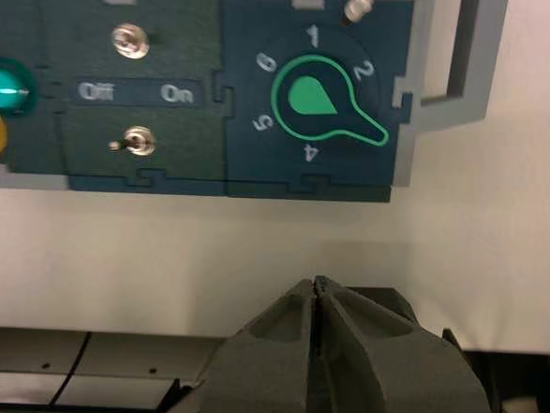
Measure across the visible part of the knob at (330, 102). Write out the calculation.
Physical size: about 3.8 cm
Edges: (328, 138), (334, 60)
Size in the image = sqrt((334 - 328)^2 + (138 - 60)^2) = 78 px
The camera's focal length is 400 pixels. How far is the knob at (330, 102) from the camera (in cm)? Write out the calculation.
Distance = focal length * physical size / size in the image = 400 * 3.8 / 78 = 19.5 cm
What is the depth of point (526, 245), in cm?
33.6
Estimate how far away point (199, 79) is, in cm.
22.0
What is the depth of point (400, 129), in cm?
22.3
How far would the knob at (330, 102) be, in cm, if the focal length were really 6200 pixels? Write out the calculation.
Distance = focal length * physical size / size in the image = 6200 * 3.8 / 78 = 302.1 cm
